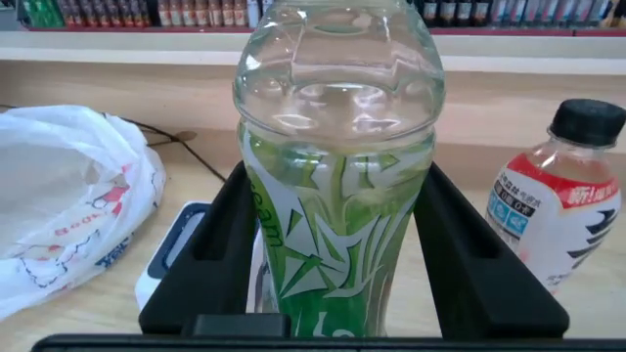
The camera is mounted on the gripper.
distance the point at <538, 61> to the point at <469, 250> (cm) ... 42.0
range to the point at <442, 247> (cm) ... 9.2
distance camera to the point at <93, 267> (cm) ... 34.9
distance from camera to the point at <469, 250> (cm) ... 8.5
